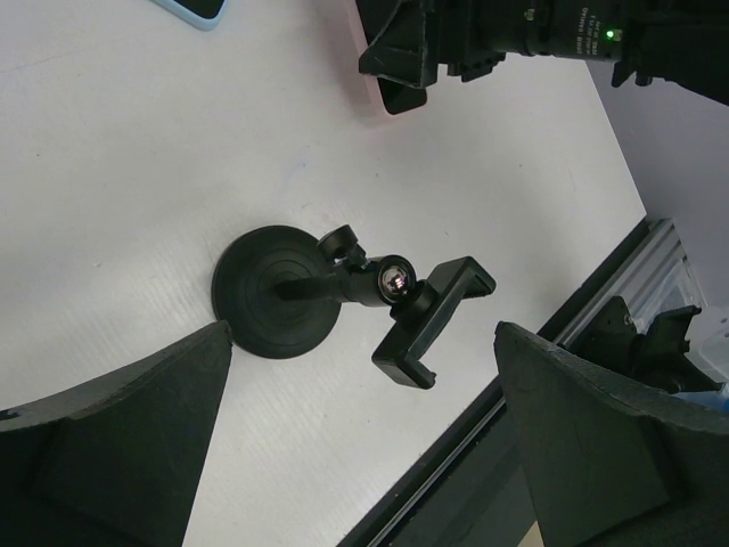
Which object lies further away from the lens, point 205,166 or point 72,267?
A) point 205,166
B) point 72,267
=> A
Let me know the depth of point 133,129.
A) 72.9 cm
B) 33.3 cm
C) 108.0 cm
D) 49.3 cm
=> B
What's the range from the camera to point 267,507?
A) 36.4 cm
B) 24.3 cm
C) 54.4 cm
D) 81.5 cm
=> A
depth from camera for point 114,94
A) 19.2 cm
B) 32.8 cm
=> B
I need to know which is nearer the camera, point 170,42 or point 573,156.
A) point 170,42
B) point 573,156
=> A
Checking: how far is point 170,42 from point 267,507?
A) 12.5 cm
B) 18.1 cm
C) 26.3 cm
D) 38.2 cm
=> D
